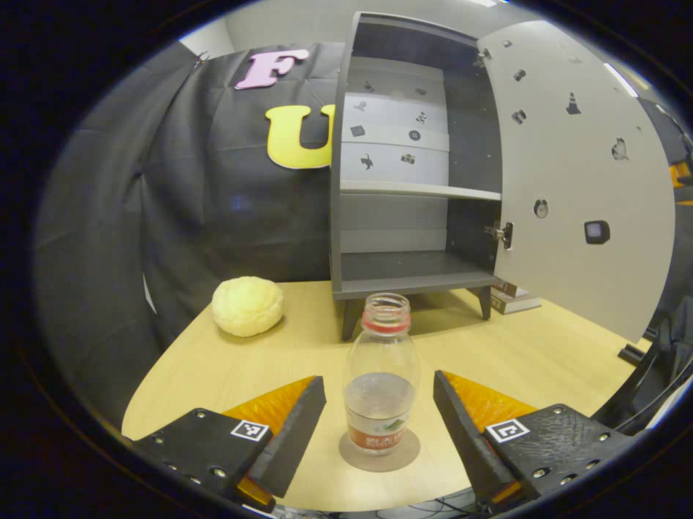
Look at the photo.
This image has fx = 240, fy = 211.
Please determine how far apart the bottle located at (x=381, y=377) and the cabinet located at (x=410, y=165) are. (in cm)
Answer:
62.8
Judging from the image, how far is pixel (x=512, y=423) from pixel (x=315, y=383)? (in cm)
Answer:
11.6
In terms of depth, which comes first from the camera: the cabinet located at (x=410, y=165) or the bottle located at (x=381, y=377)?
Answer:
bottle
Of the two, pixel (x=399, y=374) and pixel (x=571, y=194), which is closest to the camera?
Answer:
pixel (x=399, y=374)
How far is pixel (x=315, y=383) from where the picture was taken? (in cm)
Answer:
12.9
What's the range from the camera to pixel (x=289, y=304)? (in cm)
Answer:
59.6
